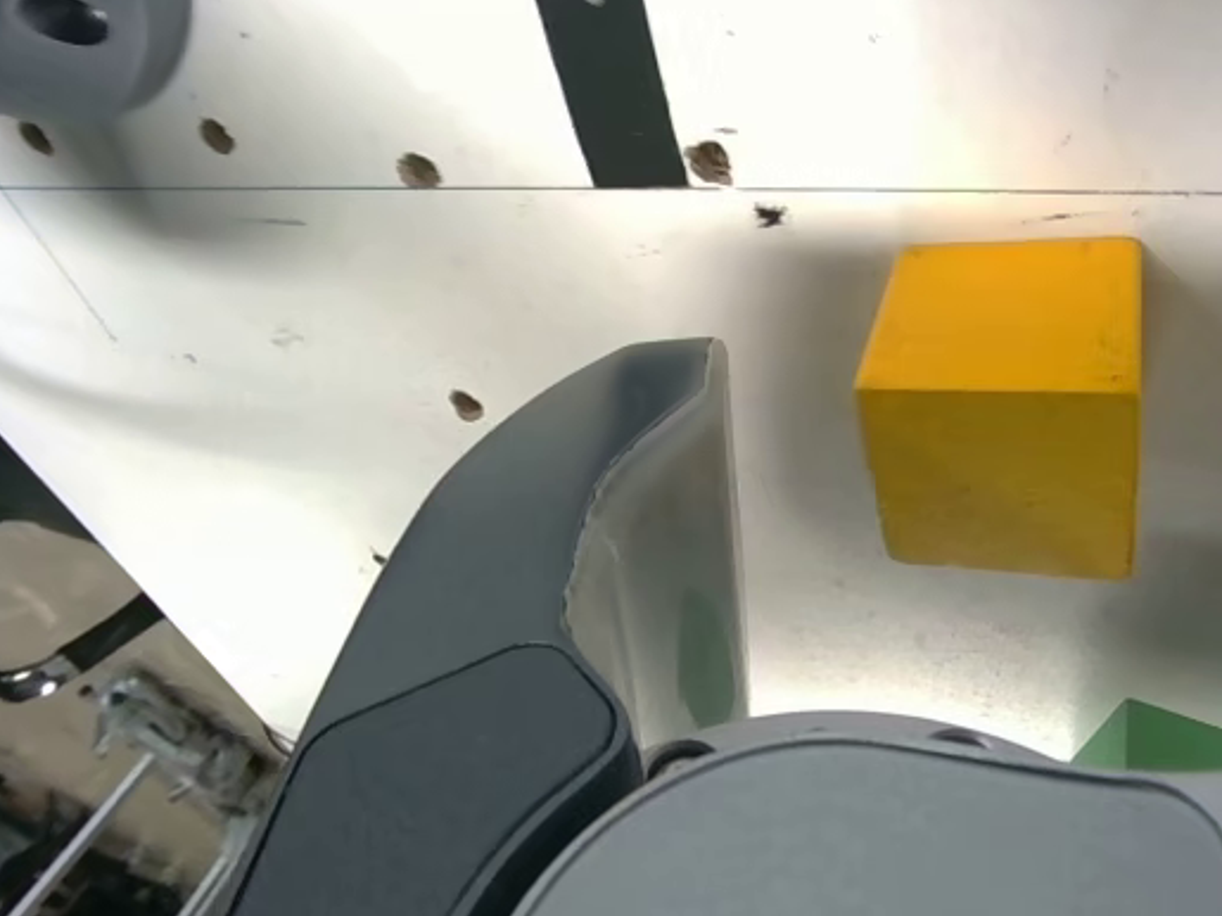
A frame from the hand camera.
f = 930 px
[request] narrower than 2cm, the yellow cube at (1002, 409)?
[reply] no
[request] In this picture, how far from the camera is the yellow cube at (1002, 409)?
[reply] 13.3cm
